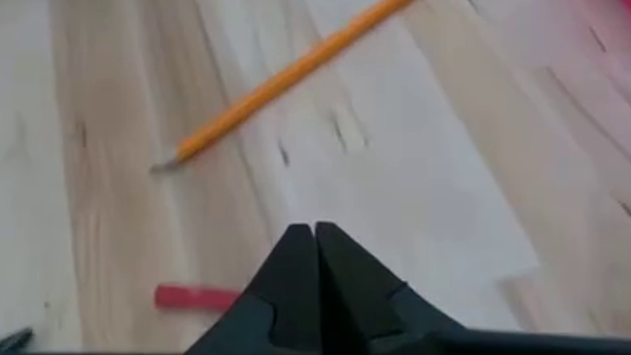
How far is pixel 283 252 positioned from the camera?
0.089m

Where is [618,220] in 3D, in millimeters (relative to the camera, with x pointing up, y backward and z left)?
(-17, -224, -119)

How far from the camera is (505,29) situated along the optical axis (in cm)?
27.2

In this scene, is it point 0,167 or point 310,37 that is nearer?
point 0,167

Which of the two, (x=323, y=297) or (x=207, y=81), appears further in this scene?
(x=207, y=81)

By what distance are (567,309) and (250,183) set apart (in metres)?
0.128

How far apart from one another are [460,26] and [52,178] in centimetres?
20.7

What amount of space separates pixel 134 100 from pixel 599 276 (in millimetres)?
204

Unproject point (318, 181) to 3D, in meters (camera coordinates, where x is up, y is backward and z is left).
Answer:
(-0.002, -0.222, -0.001)

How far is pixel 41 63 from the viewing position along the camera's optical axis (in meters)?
0.243

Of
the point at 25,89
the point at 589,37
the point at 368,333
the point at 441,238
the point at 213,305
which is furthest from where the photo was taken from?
the point at 589,37

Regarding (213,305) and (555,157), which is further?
(555,157)

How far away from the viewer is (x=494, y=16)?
0.276 m

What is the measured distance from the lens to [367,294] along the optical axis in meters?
0.075

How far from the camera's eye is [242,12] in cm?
26.8

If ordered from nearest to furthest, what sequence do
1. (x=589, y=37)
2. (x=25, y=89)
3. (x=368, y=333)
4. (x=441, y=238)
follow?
(x=368, y=333) < (x=441, y=238) < (x=25, y=89) < (x=589, y=37)

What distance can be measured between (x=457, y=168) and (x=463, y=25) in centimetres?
8.5

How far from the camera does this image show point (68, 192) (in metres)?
0.211

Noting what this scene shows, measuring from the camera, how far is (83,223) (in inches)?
8.07

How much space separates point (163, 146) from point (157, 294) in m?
0.067

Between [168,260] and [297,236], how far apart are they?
0.117 meters

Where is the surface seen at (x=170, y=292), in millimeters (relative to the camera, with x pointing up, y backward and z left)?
(-43, -193, 55)

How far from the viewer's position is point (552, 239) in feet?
0.713
